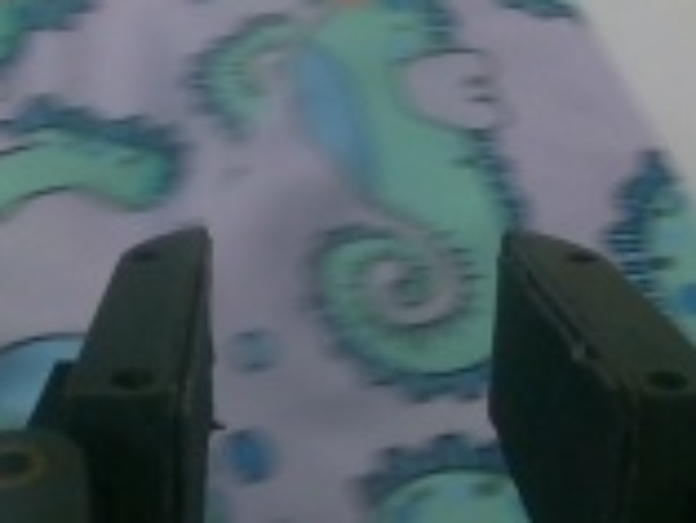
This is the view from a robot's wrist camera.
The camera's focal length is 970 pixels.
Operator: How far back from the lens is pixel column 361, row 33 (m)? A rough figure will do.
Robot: 0.21 m
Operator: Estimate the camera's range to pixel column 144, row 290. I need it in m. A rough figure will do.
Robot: 0.09 m
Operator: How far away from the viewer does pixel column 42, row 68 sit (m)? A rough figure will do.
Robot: 0.20 m
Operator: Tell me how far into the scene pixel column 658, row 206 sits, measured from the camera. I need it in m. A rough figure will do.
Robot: 0.19 m
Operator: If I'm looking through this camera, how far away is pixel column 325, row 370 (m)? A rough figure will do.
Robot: 0.17 m
